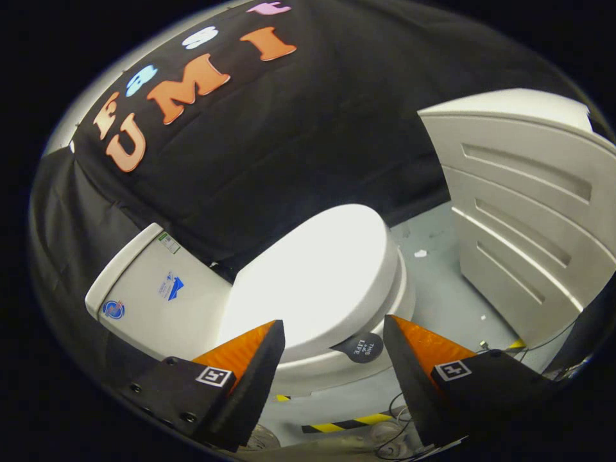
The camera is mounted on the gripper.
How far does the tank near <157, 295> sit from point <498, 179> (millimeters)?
about 798 mm
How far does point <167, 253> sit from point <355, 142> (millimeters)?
about 1008 mm
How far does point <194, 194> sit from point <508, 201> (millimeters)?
about 1374 mm
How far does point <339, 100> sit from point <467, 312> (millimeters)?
about 1166 mm
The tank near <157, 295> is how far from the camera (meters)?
about 0.432 m
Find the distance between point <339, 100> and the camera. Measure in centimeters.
about 83.9 cm
